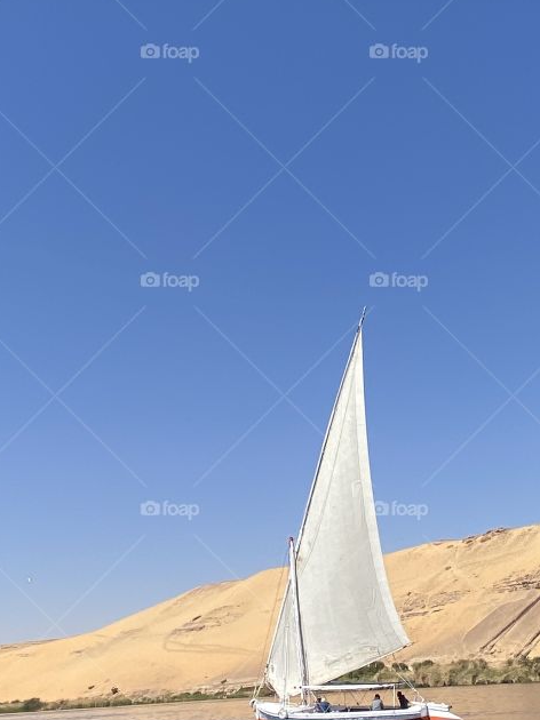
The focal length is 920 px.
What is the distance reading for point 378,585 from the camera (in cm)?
4474

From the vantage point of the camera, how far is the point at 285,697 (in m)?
48.5

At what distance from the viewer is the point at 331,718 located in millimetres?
45397

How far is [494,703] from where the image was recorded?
56.8 m

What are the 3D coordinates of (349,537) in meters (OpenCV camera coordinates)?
(3.99, 9.01, 45.01)

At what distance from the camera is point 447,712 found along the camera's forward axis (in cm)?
4402

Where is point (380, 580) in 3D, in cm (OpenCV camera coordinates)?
(553, 1117, 4491)

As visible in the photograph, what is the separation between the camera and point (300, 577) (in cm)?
4619

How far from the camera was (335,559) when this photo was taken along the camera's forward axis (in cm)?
4521

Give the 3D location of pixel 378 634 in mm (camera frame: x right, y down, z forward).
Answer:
(5515, 14185, 45576)

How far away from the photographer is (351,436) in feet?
149

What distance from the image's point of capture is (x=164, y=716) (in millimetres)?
74771
